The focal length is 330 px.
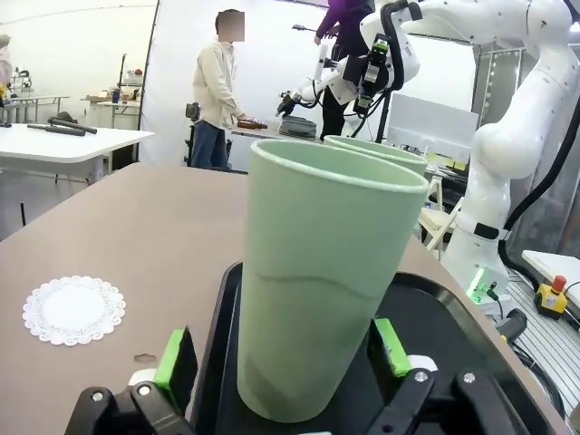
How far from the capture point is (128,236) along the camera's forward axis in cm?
37.6

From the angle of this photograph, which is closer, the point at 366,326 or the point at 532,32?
the point at 366,326

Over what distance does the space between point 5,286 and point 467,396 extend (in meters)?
0.355

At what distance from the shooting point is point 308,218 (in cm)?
12.1

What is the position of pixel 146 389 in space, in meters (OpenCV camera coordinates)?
(-0.047, 0.056, 0.094)

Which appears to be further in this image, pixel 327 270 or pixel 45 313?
pixel 45 313

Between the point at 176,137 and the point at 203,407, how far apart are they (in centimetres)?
314.4

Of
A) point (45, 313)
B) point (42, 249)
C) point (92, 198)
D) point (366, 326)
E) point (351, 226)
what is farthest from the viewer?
point (92, 198)

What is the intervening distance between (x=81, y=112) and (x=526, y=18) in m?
5.148

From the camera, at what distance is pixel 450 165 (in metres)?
2.077

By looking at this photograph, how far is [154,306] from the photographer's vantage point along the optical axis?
26.8 cm

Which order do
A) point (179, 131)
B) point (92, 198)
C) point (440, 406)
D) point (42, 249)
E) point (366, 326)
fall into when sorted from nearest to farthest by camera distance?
point (440, 406) → point (366, 326) → point (42, 249) → point (92, 198) → point (179, 131)

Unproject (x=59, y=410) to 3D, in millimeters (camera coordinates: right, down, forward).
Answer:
(-140, 116, 145)

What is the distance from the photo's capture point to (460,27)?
0.564m

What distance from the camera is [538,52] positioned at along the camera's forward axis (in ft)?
1.630

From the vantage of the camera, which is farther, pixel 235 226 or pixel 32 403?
pixel 235 226

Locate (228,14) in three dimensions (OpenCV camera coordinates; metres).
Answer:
(-0.374, -1.371, 1.847)

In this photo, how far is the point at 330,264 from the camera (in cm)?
12.7

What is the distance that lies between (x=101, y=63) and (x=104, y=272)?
4879 mm

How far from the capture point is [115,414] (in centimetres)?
8.2

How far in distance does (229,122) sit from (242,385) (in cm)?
203.0

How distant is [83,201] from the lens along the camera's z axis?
44.7cm

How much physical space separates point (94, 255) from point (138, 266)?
5.7cm
